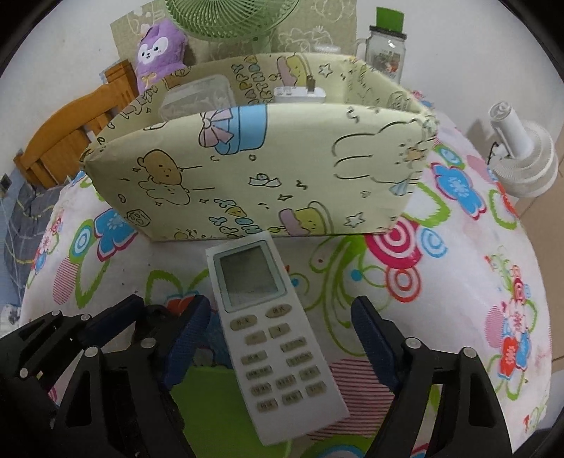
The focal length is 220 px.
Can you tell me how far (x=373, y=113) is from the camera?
0.071m

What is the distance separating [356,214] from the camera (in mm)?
126

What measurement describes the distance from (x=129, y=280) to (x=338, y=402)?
172 millimetres

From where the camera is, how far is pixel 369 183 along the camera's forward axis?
0.103 metres

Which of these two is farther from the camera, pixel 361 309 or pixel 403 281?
pixel 403 281

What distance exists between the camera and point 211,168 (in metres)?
0.092

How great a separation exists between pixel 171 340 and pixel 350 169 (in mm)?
109

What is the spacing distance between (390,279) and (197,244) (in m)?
0.144

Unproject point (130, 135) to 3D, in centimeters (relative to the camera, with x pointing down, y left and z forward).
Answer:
(-4.9, 6.9, 7.4)

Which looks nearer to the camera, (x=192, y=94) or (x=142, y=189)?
(x=142, y=189)

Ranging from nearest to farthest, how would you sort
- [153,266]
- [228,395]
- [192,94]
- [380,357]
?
[380,357], [228,395], [192,94], [153,266]

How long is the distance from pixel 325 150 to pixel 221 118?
0.045 m

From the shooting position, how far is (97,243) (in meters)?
0.170

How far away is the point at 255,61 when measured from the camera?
0.508 feet

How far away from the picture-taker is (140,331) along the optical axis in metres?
0.119

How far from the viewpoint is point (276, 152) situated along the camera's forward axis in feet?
0.283

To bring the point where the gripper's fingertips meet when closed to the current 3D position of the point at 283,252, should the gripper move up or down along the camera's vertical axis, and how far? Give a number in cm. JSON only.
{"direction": "up", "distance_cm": 2.9}

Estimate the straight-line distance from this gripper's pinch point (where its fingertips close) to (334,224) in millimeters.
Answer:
58

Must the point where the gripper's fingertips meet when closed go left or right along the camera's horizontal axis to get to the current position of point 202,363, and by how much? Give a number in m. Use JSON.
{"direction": "left", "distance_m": 0.050}

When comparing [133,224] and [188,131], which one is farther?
[133,224]

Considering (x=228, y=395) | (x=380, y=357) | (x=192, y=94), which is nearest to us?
(x=380, y=357)

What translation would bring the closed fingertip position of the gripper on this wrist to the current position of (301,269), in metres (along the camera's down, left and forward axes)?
(-0.018, -0.013, 0.015)

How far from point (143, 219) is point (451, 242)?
243 mm

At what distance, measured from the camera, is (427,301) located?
124 millimetres

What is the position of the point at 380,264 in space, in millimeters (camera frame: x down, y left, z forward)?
(17, -71, 141)

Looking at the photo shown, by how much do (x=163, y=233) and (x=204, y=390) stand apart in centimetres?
11.2

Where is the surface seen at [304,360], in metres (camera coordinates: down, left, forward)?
(0.056, -0.011, 0.091)
